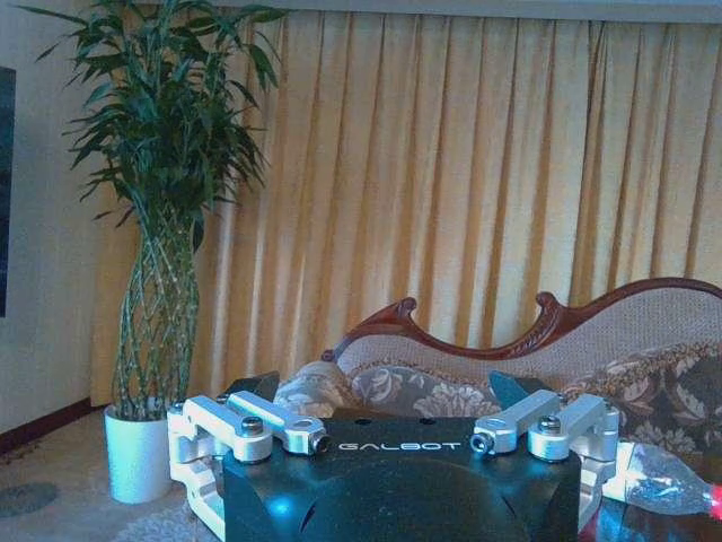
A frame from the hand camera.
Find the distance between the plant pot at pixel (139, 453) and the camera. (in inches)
68.2
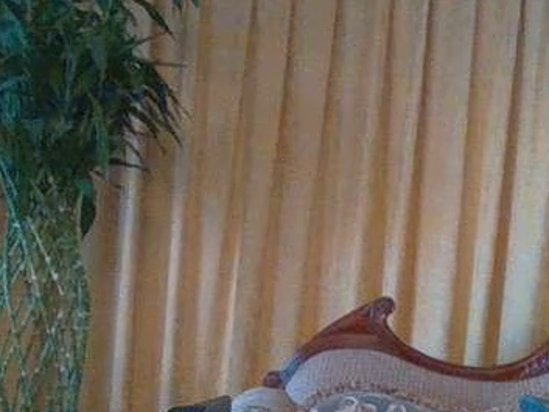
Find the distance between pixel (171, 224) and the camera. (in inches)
98.4
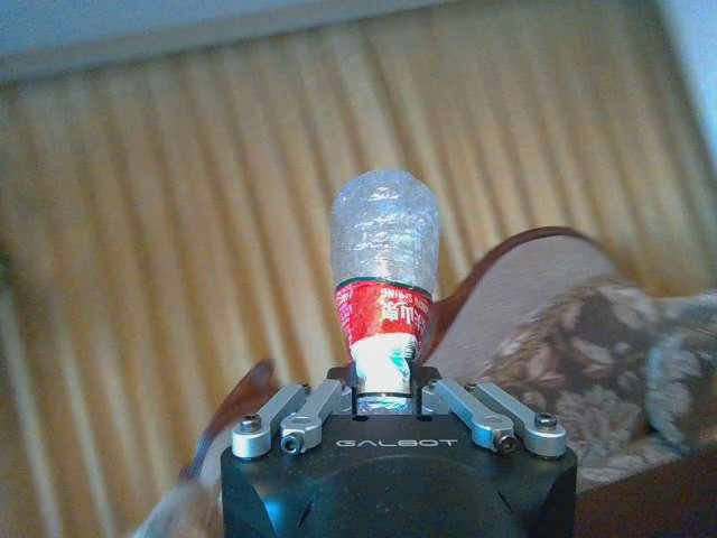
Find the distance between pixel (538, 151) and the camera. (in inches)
90.1
